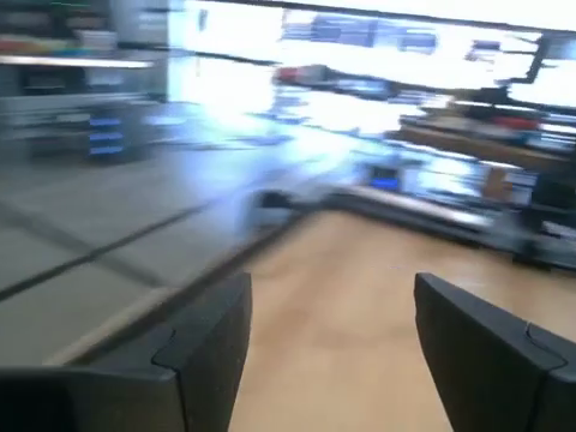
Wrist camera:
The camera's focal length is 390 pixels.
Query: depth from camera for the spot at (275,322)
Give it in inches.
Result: 16.4 inches
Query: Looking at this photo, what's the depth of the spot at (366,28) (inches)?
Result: 145.3 inches
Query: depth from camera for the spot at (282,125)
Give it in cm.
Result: 461.3 centimetres
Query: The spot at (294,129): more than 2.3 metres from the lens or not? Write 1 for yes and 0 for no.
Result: 1
